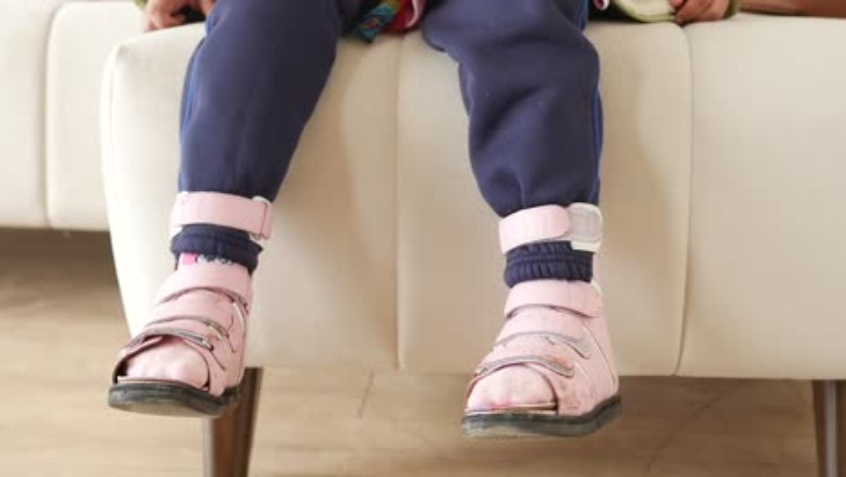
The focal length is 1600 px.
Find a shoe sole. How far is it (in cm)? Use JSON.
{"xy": [539, 423], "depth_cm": 104.6}
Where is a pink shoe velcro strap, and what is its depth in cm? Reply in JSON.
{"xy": [554, 226], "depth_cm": 110.0}
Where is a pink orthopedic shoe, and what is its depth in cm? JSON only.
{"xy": [548, 344], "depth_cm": 108.0}
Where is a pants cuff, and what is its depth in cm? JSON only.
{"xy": [217, 244], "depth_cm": 110.4}
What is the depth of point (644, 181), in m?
1.16
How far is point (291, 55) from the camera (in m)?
1.15
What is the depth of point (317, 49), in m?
1.15
